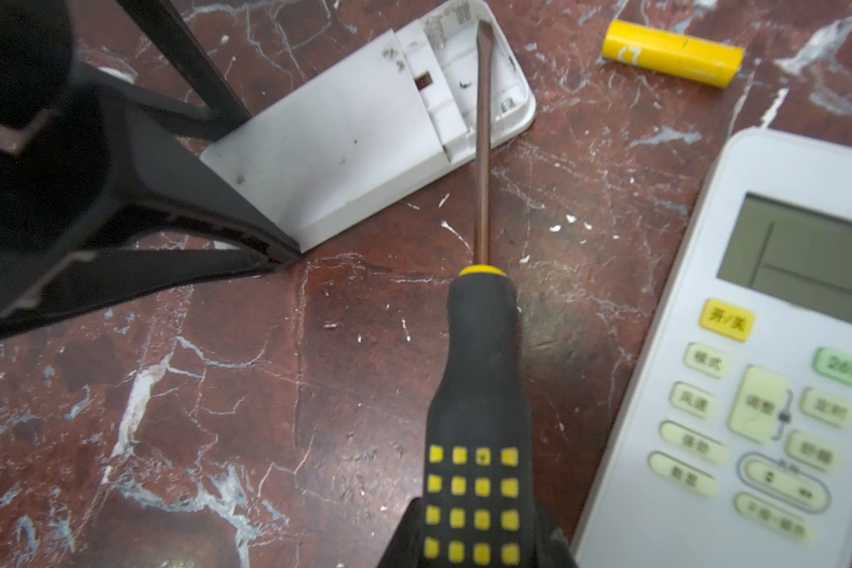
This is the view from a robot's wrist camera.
To back away from the yellow battery located at (687, 57), should the gripper move toward the right or left side of the image?

Left.

Turning the camera which way, right or left, would fail to move the yellow battery located at (687, 57) toward the centre of the frame?

Left.

